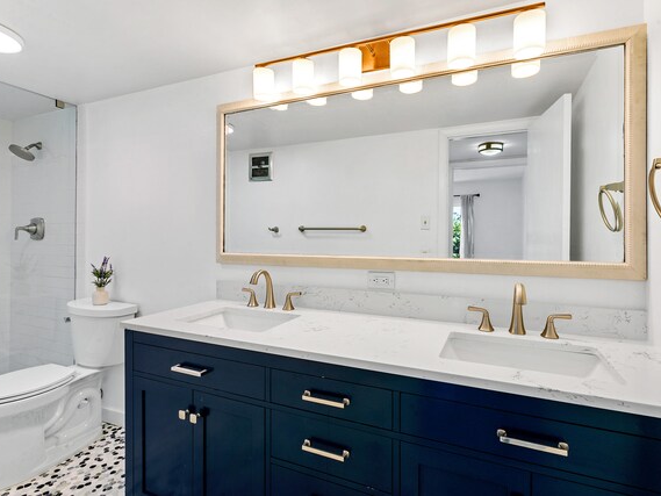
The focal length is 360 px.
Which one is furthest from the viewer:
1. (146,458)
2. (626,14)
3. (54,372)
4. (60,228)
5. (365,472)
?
(60,228)

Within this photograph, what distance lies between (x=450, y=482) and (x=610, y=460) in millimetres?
384

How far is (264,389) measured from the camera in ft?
4.03

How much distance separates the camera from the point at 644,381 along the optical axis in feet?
2.94

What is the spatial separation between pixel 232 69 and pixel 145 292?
57.4 inches

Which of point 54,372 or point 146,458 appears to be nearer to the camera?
point 146,458

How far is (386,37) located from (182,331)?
151cm

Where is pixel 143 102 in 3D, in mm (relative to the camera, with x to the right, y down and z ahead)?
(-1189, -924, 2292)

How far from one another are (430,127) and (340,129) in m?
0.43

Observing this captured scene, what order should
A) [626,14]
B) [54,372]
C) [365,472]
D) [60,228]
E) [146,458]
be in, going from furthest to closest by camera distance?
[60,228], [54,372], [146,458], [626,14], [365,472]

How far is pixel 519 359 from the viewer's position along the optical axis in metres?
1.25

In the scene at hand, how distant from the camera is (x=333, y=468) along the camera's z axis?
1.10 metres

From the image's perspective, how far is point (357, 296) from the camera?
5.54ft

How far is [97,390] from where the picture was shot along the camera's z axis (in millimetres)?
2324

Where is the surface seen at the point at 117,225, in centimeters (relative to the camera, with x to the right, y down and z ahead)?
(-141, -15, 240)

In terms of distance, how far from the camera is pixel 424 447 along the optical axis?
99cm

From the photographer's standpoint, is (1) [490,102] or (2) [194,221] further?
(2) [194,221]

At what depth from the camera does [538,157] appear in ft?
4.60

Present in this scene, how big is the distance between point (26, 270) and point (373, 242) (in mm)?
2548

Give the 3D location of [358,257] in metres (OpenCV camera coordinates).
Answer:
(0.13, 0.04, 1.70)

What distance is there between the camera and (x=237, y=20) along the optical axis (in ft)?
5.09

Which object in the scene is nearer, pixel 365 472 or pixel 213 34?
pixel 365 472

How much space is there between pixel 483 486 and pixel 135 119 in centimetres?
261
